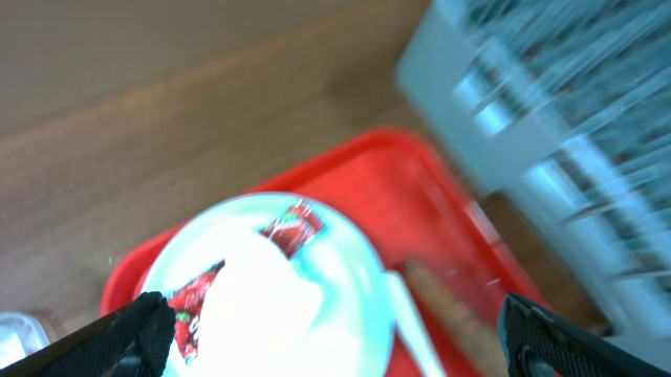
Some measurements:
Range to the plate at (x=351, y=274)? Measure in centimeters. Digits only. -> 27.2
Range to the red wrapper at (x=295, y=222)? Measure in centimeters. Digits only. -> 27.6
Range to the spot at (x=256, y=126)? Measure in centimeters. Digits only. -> 32.3
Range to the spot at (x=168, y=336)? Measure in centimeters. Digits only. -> 9.4
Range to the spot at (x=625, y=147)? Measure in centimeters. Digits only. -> 34.5
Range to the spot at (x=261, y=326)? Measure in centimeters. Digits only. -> 26.0
